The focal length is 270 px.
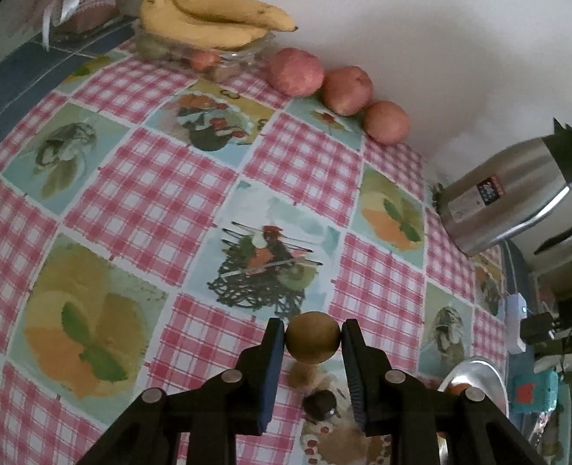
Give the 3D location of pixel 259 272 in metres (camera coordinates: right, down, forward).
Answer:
(-0.022, 0.033, 0.217)

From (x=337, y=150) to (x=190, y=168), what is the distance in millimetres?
182

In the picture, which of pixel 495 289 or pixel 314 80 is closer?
pixel 314 80

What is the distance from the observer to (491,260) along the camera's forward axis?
0.397 m

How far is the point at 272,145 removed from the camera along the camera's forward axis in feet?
0.927

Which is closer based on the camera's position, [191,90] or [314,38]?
[191,90]

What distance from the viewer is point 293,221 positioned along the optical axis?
253 mm

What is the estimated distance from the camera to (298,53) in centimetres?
29.8

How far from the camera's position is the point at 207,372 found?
167 millimetres

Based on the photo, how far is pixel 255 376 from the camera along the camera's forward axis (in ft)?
0.248

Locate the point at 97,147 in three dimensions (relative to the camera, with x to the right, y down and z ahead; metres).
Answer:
(-0.184, -0.086, 0.203)

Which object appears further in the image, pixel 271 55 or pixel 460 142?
pixel 460 142

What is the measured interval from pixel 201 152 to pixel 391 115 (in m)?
0.266

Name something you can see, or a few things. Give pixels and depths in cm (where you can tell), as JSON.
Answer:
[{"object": "glass bowl", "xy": [235, 56]}, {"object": "small round brown fruit", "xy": [313, 336], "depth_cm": 11.1}, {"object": "dark plum", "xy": [318, 404], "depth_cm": 17.0}, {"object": "table", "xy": [139, 158], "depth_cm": 21.6}, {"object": "metal basin", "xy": [475, 373], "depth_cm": 24.4}, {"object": "steel kettle", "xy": [510, 197], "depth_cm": 26.6}]

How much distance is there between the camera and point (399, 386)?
64 millimetres

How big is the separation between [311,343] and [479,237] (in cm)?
35.6

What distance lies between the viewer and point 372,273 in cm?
26.3

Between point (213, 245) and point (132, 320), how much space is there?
0.089 m
